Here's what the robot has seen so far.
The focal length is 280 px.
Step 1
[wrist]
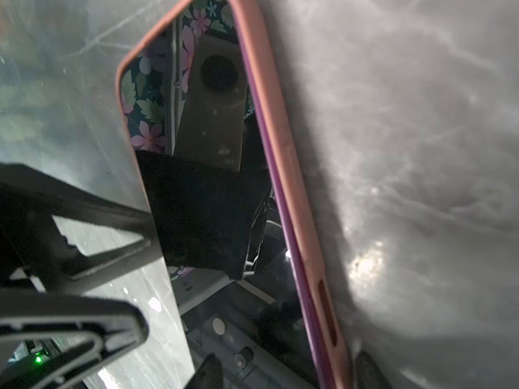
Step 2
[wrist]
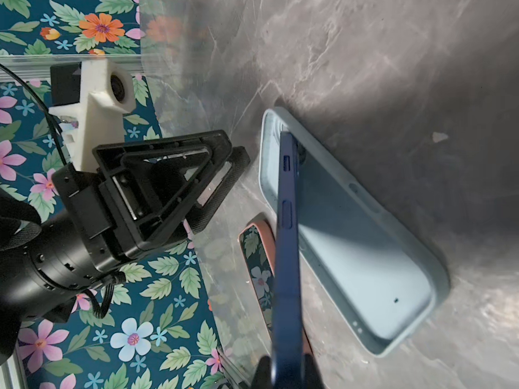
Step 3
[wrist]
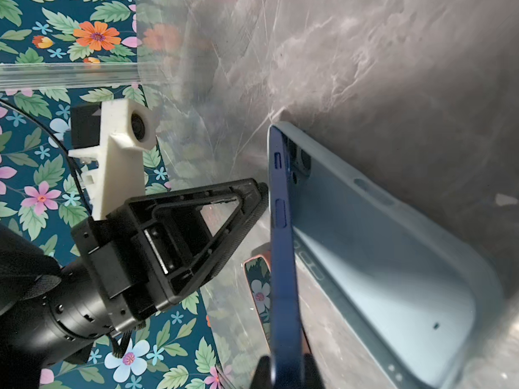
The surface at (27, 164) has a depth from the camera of 0.686 m.
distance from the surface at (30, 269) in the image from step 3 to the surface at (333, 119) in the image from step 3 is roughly 0.207 m
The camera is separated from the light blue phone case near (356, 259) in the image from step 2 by 0.156 m.
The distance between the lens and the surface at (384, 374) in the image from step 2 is 0.159 m.
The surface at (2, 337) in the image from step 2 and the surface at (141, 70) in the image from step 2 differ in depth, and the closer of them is the surface at (2, 337) in the image from step 2.
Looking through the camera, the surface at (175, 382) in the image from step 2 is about 0.701 m away.
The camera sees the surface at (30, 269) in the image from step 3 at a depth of 0.193 m.
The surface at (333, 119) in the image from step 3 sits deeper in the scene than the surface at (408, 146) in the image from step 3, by 0.036 m.
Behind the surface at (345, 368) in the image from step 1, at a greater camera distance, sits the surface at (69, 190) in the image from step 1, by 0.046 m.
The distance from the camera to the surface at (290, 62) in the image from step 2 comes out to 0.179 m.
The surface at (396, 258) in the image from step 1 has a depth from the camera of 0.076 m.
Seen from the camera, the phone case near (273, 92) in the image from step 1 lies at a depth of 0.082 m.
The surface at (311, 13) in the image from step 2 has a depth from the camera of 0.153 m.
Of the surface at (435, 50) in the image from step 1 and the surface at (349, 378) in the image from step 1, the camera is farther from the surface at (349, 378) in the image from step 1.
